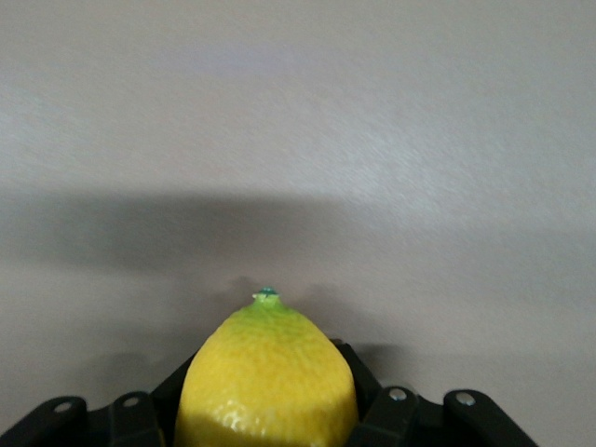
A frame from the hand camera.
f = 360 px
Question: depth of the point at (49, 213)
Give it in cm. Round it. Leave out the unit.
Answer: 15

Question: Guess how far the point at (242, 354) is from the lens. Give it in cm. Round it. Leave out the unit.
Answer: 11

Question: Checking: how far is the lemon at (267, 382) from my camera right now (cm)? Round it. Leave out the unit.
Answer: 10

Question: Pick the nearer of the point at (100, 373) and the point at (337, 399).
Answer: point at (337, 399)

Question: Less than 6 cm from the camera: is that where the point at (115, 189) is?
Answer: no

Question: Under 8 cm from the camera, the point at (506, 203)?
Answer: no

